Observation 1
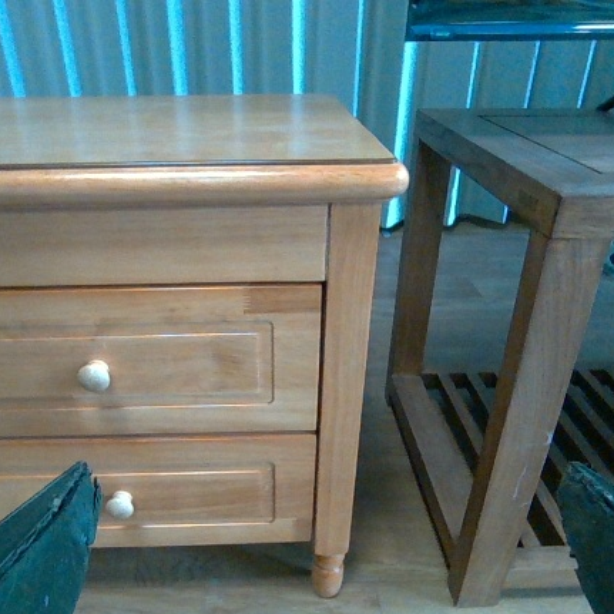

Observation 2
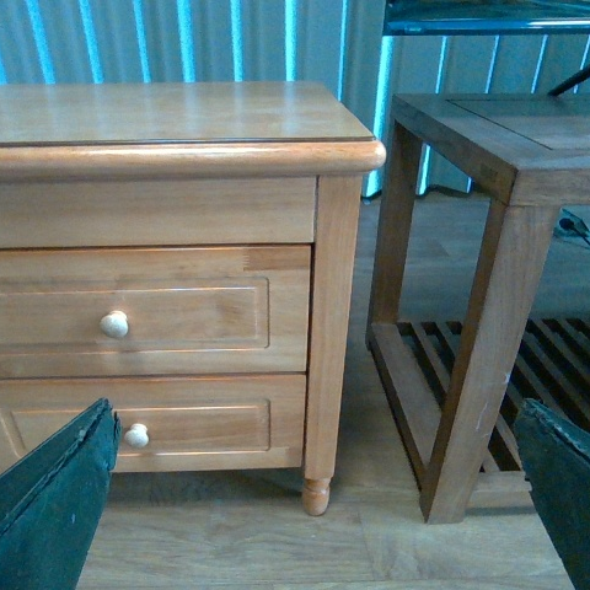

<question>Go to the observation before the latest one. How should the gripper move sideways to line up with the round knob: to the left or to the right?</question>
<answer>Left.</answer>
